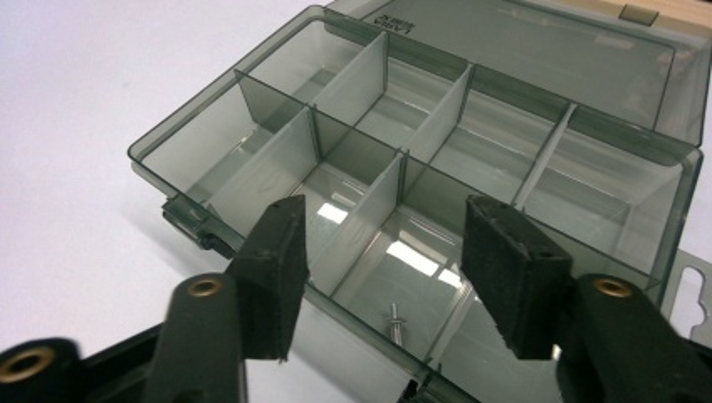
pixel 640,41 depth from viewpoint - 8.9 inches
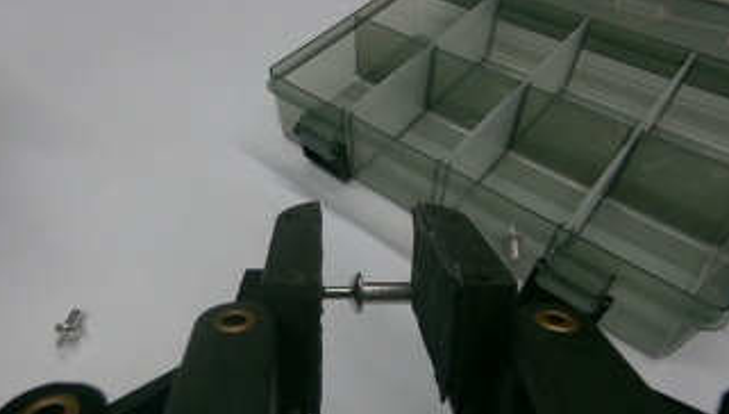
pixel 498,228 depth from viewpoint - 7.5 inches
